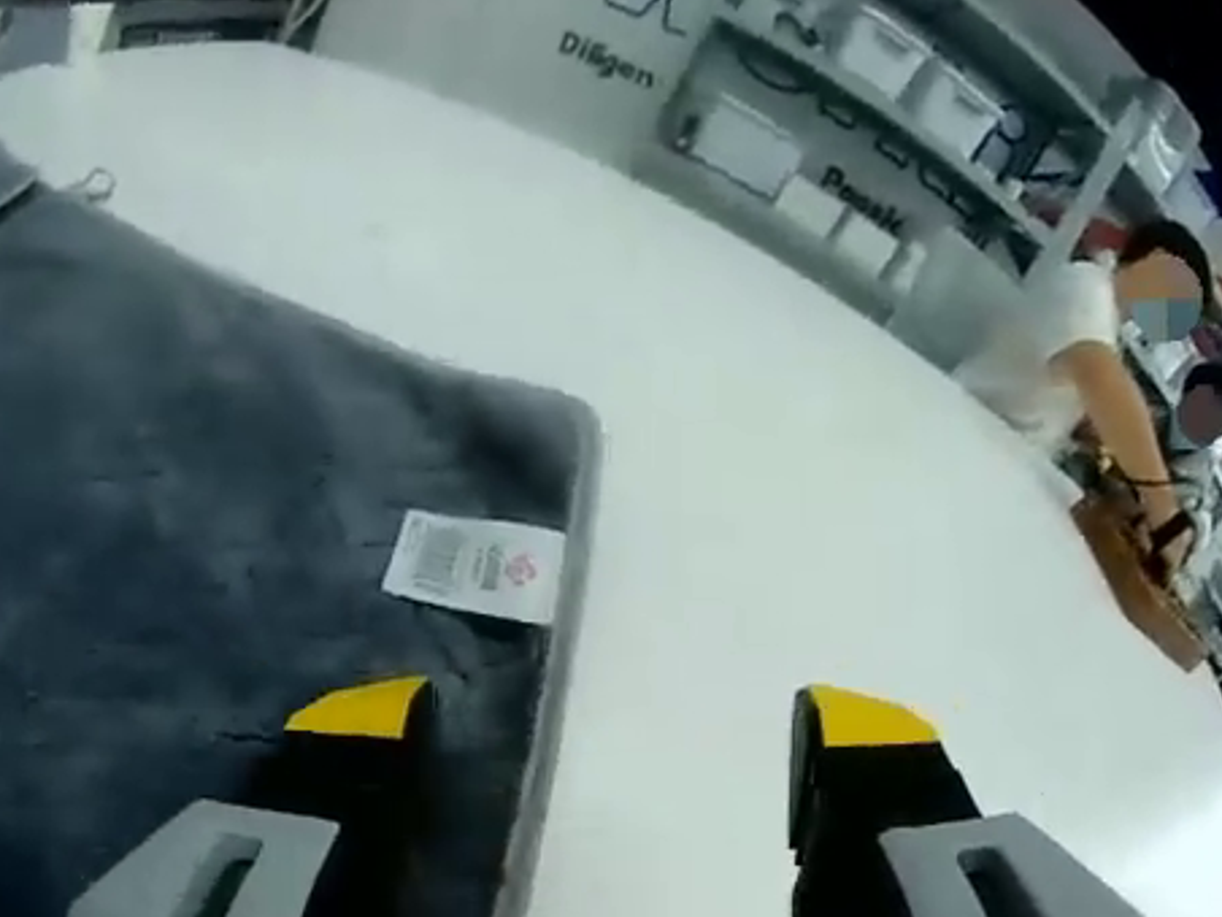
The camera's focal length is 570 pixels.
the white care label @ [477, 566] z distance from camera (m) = 0.17
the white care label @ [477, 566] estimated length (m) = 0.05
